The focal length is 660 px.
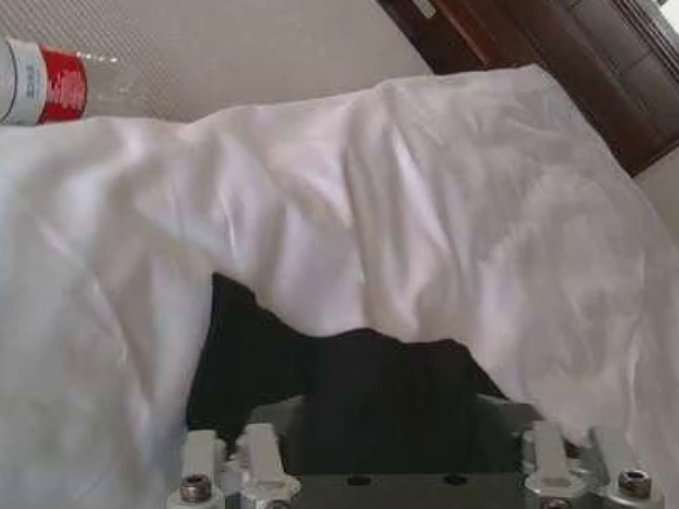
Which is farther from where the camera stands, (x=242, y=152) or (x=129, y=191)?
(x=242, y=152)

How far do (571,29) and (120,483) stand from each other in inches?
118.11

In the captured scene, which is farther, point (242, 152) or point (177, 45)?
point (177, 45)

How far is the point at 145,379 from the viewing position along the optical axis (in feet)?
0.88

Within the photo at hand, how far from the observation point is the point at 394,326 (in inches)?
17.21

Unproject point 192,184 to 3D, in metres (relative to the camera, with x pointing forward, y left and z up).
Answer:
(0.352, 0.077, 0.037)

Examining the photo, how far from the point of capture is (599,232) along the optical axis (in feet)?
3.16

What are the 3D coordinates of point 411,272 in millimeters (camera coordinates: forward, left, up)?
(493, -54, -14)

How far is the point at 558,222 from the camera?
862 millimetres

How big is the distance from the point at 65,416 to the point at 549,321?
0.48 metres

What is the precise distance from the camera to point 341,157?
0.50m

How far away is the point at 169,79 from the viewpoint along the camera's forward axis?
0.74m

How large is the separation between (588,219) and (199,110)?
0.58m

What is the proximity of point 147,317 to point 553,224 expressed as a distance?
66.7 centimetres

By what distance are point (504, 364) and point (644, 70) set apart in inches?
106.01

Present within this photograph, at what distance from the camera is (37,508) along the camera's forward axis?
0.21m

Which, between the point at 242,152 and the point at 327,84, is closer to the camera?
the point at 242,152

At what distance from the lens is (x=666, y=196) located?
10.783ft

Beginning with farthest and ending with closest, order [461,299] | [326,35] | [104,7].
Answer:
[326,35], [104,7], [461,299]

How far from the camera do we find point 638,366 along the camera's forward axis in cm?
73.4

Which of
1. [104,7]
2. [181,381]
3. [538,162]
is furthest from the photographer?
[538,162]

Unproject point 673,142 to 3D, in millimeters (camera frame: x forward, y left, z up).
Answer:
(2800, -1442, 482)

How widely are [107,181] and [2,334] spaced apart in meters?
0.10
